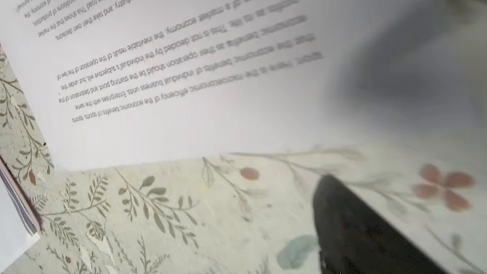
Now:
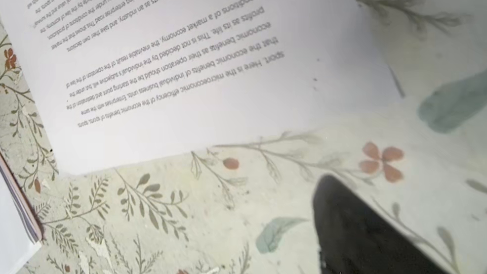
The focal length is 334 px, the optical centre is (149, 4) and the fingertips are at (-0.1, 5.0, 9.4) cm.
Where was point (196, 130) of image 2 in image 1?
[208, 134]
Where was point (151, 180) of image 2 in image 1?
[156, 183]
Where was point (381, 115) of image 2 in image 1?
[448, 134]
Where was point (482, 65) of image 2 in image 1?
out of view
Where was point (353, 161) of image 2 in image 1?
[404, 184]
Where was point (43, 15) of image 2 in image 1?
out of view
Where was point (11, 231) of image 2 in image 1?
[8, 221]
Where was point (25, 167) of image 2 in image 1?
[18, 158]
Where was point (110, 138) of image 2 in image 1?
[109, 136]
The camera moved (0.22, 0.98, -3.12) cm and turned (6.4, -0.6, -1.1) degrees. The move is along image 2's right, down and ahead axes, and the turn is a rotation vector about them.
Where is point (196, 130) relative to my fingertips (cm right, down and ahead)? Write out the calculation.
In image 1: (208, 134)
Lens distortion: small
Without the rotation = (208, 134) rotated by (-6.4, 0.6, 1.1) degrees = (212, 181)
Parallax in y = 181 - 130 = 51 px
Pixels from centre = 181 - 4 = 177 px
Depth = (focal length · move down - pixels from centre · move ahead) / parallax = (334 · 0.98 - 177 · (-3.12)) / 51 = (327.32 - (-552.24)) / 51 = 879.56 / 51 = 17.2 cm
Right of the camera ≈ 2.4 cm
Down from the camera ≈ 6.1 cm
Offset = (right, down, depth) - fingertips = (2.4, 6.1, 17.2) - (-0.1, 5.0, 9.4) = (2.5, 1.1, 7.8) cm
Is that point where the fingertips would close? no
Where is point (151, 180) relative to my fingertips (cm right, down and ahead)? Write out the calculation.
In image 1: (156, 183)
Lens distortion: small
Without the rotation = (156, 183) rotated by (-6.4, 0.6, 1.1) degrees = (156, 235)
Parallax in y = 235 - 180 = 55 px
Pixels from centre = 235 - 4 = 231 px
Depth = (focal length · move down - pixels from centre · move ahead) / parallax = (334 · 0.98 - 231 · (-3.12)) / 55 = (327.32 - (-720.72)) / 55 = 1048.04 / 55 = 19.1 cm
Right of the camera ≈ 0.2 cm
Down from the camera ≈ 9.5 cm
Offset = (right, down, depth) - fingertips = (0.2, 9.5, 19.1) - (-0.1, 5.0, 9.4) = (0.3, 4.5, 9.7) cm
Is that point where the fingertips would close? no
